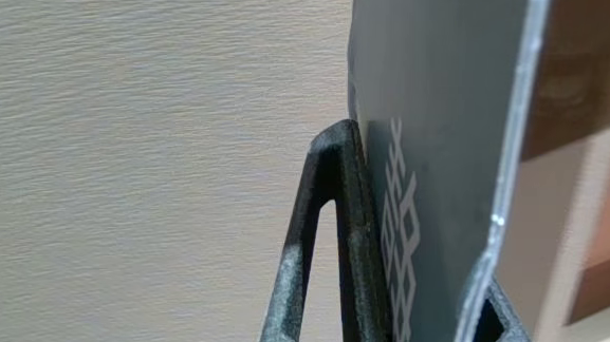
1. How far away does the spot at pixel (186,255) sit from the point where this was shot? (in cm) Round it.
~19 cm
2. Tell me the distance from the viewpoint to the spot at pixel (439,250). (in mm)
~71 mm
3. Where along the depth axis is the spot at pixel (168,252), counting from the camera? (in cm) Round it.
~18 cm
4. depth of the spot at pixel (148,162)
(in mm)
~165 mm
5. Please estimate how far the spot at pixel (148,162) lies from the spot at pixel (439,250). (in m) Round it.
~0.11 m
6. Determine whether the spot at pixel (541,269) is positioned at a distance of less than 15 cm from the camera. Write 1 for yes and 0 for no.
0
